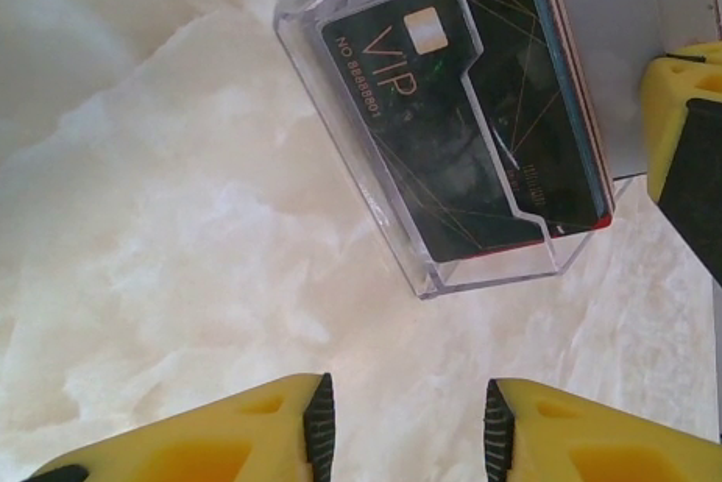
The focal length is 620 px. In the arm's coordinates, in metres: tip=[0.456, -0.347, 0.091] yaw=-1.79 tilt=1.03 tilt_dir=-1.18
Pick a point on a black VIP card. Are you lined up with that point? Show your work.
Black VIP card: pixel (404, 52)
Where the gripper would land if lowered straight down: (156, 345)
Offset right in the image ~ 0.044 m
Offset up in the image ~ 0.070 m
Image right, in the arm's axes = (cos(yaw), sin(yaw)) = (cos(-1.79), sin(-1.79)) = (-0.217, -0.976)
Image up, in the arm's axes = (-sin(yaw), cos(yaw)) = (0.976, -0.217)
Move = offset right * image right + offset up * image up = 0.044 * (-0.217, -0.976) + 0.070 * (0.976, -0.217) = (0.059, -0.058) m
Goal = tip + move = (0.456, -0.347) + (0.059, -0.058) = (0.515, -0.405) m
Distance to move = sqrt(0.059**2 + (-0.058)**2) = 0.083 m
Lined up (within 0.02 m)? 0.083 >= 0.02, so no
